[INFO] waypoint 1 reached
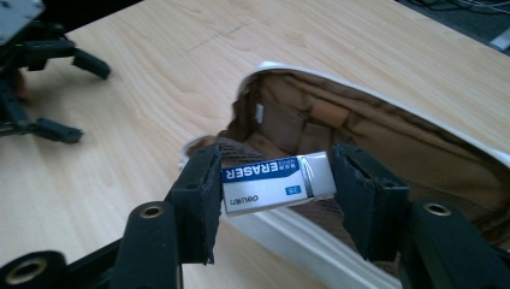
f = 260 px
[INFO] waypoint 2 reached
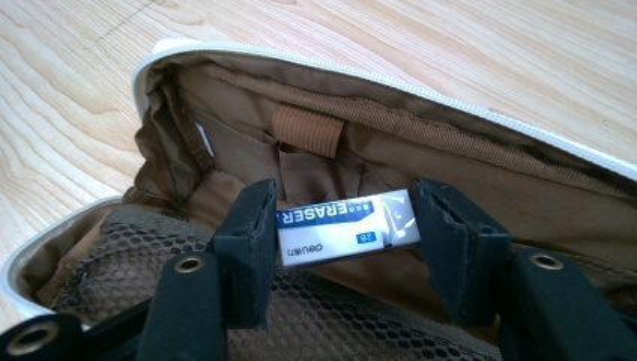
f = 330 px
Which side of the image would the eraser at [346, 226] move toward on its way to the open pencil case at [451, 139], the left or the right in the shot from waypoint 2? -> right
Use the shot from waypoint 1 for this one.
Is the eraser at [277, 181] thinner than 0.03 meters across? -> Yep
